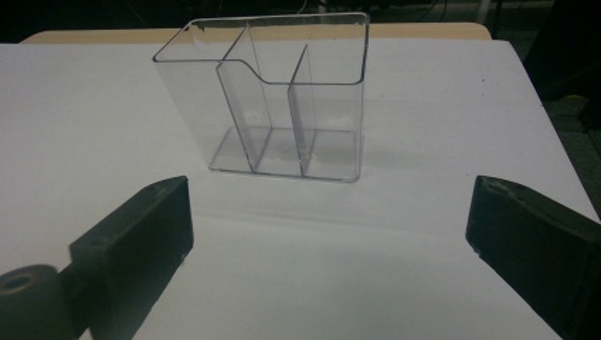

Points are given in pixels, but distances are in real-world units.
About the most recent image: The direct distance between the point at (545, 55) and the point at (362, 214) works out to 1166 mm.
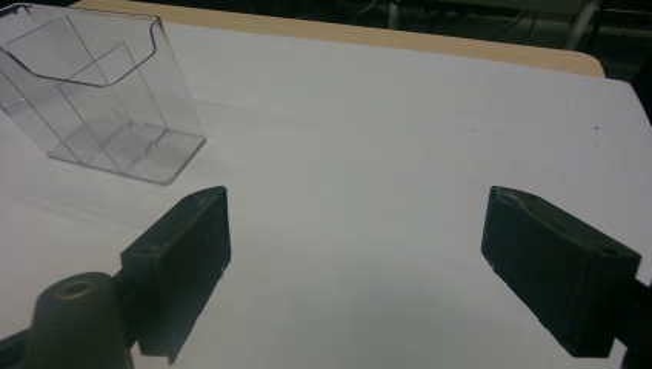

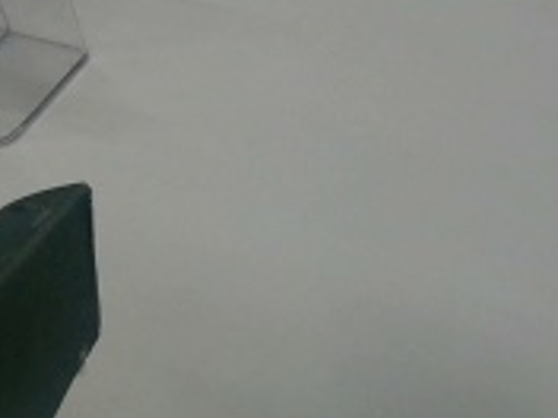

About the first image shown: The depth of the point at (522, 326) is 159 mm.
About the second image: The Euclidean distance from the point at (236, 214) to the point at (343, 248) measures 78 mm.
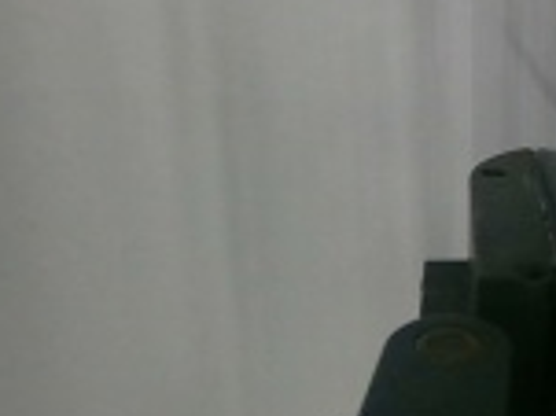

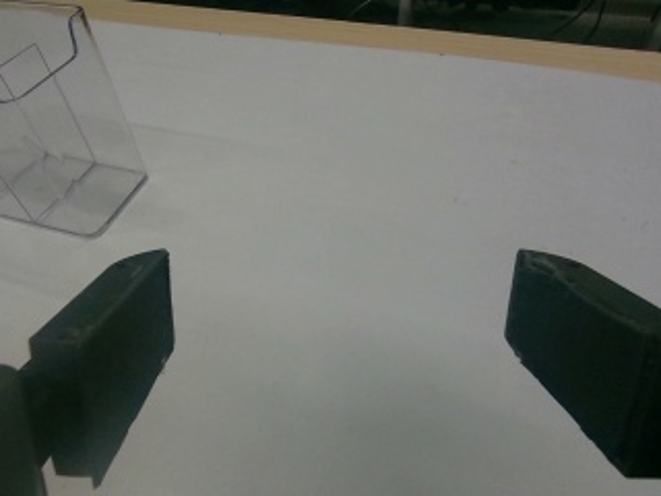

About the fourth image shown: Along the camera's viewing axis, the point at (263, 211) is 213 mm out.
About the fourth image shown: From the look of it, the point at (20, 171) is 213 mm from the camera.
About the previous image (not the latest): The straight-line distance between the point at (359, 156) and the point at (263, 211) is 28 mm.
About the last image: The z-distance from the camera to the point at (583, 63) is 384 mm.
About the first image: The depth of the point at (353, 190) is 229 mm.
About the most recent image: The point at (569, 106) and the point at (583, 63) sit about 107 mm from each other.
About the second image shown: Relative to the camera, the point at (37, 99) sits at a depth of 214 mm.
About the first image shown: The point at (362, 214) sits 214 mm from the camera.
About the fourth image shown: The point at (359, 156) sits 206 mm from the camera.
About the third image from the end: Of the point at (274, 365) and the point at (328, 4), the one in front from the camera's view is the point at (274, 365).
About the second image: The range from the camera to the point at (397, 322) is 178 mm.
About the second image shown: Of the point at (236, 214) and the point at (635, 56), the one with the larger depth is the point at (635, 56).
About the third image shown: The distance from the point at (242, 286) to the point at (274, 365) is 27 mm.
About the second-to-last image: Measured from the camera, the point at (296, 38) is 198 mm away.
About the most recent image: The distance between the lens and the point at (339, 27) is 441 mm.
